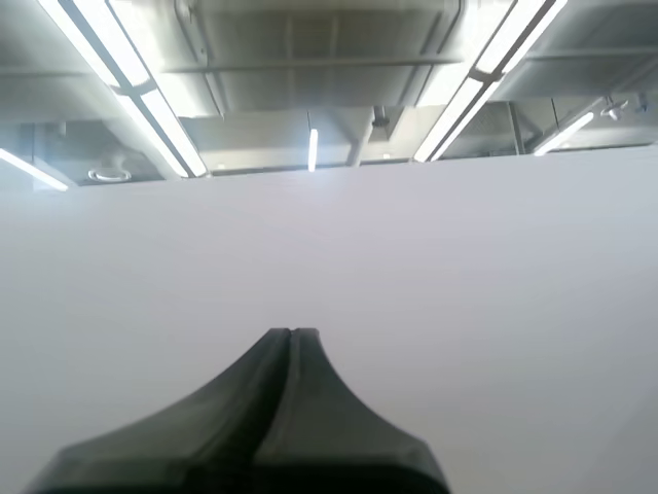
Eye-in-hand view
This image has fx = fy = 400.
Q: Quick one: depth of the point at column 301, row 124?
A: 328.3 cm
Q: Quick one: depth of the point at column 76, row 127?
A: 300.6 cm
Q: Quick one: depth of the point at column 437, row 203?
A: 56.1 cm
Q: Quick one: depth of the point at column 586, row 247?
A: 56.6 cm
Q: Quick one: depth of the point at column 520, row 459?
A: 50.6 cm
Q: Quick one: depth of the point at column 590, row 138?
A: 410.7 cm
